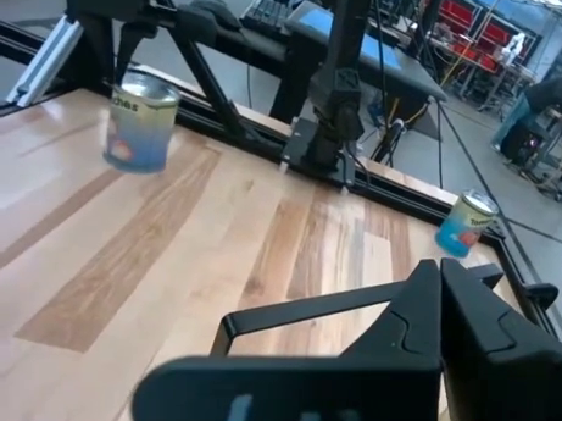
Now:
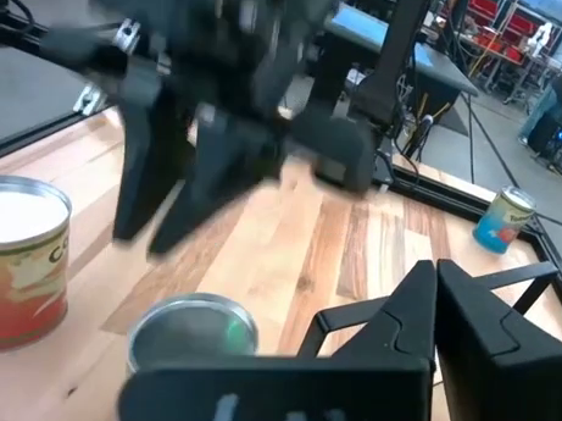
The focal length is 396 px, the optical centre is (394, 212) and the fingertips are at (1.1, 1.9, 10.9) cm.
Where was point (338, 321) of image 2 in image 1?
[250, 324]
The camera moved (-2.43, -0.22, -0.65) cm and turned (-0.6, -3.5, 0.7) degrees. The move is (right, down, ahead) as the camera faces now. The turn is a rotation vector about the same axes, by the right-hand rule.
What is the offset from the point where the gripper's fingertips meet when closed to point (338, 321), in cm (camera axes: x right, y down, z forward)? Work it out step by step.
Same point in image 1: (250, 324)
Lens distortion: small
Corrected for the turn = (250, 324) rotated by (0.6, 3.5, -0.7) degrees = (279, 319)
Disparity in x = 279 - 338 = -59 px
Pixels from centre = 279 - 394 = -115 px
Depth = (focal length * move right - pixels from centre * move ahead) / disparity = (396 * (-2.43) - (-115) * (-0.65)) / (-59) = (-962.28 - 74.75) / (-59) = -1037.03 / (-59) = 17.6 cm
Right of the camera = (x - centre x) * depth / focal length = (338 - 394) * 17.6 / 396 = -2.5 cm
Down from the camera = (y - centre y) * depth / focal length = (321 - 212) * 17.6 / 396 = 4.8 cm
Offset = (right, down, depth) - fingertips = (-2.5, 4.8, 17.6) - (1.1, 1.9, 10.9) = (-3.6, 2.9, 6.7) cm
If I closed now, would that point be between the fingertips? no
